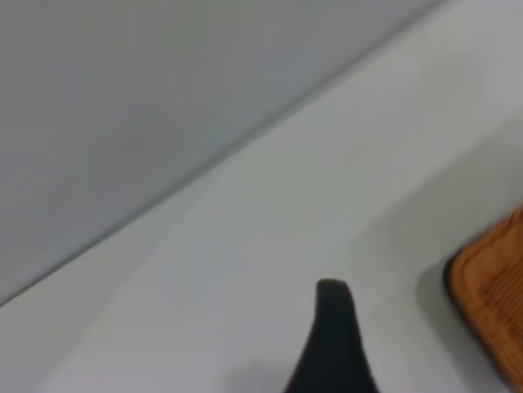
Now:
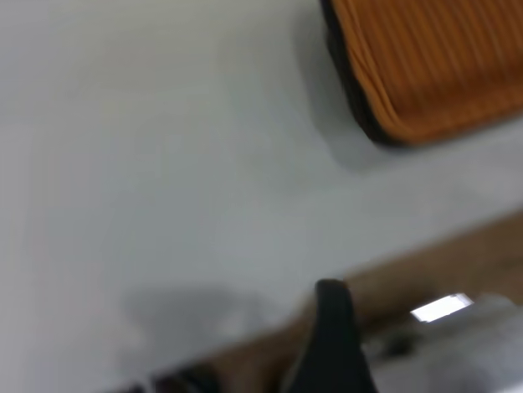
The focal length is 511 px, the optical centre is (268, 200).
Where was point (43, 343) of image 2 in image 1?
out of view
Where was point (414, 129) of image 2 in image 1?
out of view
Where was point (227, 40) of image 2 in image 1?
[364, 327]
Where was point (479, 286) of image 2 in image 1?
out of view
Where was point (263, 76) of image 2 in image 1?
[407, 353]
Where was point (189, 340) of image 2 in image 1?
out of view
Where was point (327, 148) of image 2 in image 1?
out of view
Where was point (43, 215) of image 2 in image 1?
out of view
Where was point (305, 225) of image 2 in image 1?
out of view
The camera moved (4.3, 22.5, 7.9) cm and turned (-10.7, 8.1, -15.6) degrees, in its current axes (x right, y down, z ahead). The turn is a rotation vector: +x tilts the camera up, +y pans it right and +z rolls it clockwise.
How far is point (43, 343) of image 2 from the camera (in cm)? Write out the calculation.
In image 1: out of view, so can't triangulate
Estimated depth ≈ 49.6 cm
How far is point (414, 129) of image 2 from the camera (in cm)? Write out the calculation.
In image 1: out of view, so can't triangulate
Estimated depth ≈ 45.0 cm
